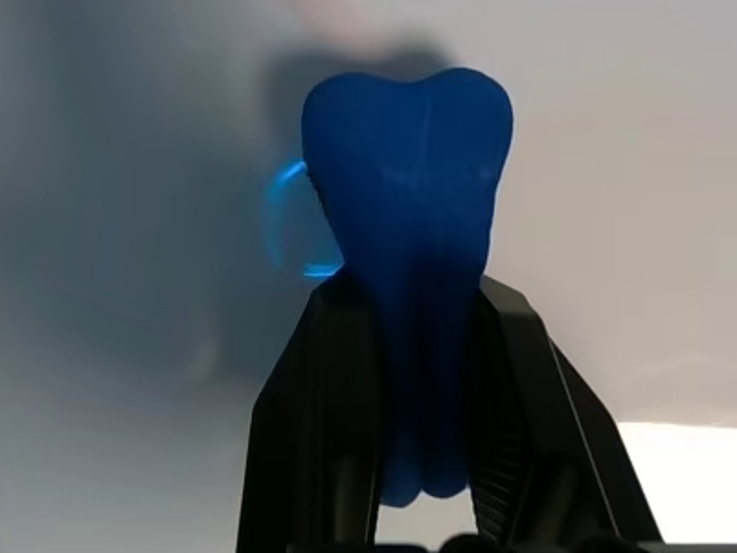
Q1. So which is further, the eraser located at column 410, row 217 or the spot at column 4, row 33?
A1. spot at column 4, row 33

Q2. does the spot at column 289, row 471 sit further than 12 cm away from the lens
A2. no

Q3. Is it the spot at column 283, row 274 or the spot at column 491, row 298 that's farther from the camera?
A3. spot at column 283, row 274

